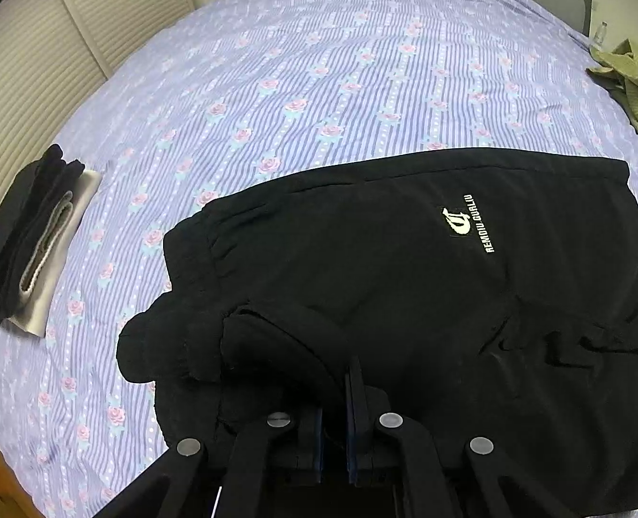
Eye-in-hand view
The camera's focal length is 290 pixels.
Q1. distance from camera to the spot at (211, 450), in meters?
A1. Looks like 0.067 meters.

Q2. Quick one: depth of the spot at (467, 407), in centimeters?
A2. 14.8 centimeters or so.

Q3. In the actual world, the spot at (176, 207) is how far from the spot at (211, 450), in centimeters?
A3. It comes to 24.9 centimeters.

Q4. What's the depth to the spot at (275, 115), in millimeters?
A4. Roughly 294 millimeters.

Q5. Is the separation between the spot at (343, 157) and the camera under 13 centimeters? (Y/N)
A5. N

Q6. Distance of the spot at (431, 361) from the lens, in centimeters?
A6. Depth: 15.7 centimeters.

